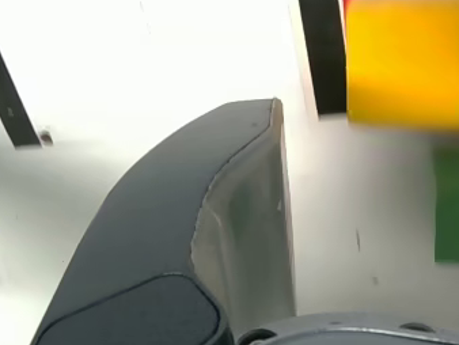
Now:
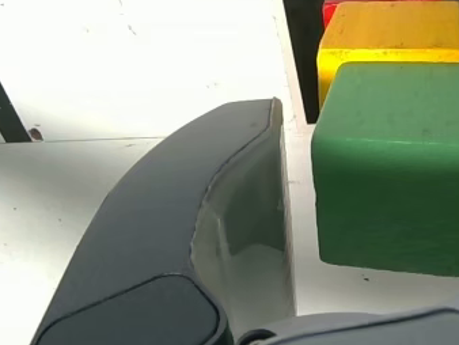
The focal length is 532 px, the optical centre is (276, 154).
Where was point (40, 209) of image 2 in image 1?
[44, 219]
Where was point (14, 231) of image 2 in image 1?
[15, 244]
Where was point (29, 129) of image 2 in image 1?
[40, 134]
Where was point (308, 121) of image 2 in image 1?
[320, 113]
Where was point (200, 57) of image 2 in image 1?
[215, 52]
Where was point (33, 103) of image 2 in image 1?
[45, 106]
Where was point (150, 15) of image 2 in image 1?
[168, 12]
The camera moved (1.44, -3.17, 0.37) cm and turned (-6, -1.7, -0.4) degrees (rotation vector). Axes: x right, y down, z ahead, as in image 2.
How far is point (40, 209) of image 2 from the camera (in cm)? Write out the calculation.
Same point in image 1: (44, 219)
Lens distortion: small
Without the rotation = (44, 219) rotated by (6, 1.7, 0.4) degrees = (64, 161)
Disparity in y = 161 - 209 = -48 px
Pixels from centre = 161 - 154 = 7 px
Depth = (focal length * move down - pixels from centre * move ahead) / disparity = (532 * (-3.17) - 7 * 0.37) / (-48) = (-1686.44 - 2.59) / (-48) = -1689.03 / (-48) = 35.2 cm
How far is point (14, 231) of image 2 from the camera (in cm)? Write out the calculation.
Same point in image 1: (15, 244)
Lens distortion: small
Without the rotation = (15, 244) rotated by (6, 1.7, 0.4) degrees = (37, 185)
Disparity in y = 185 - 231 = -46 px
Pixels from centre = 185 - 154 = 31 px
Depth = (focal length * move down - pixels from centre * move ahead) / disparity = (532 * (-3.17) - 31 * 0.37) / (-46) = (-1686.44 - 11.47) / (-46) = -1697.91 / (-46) = 36.9 cm
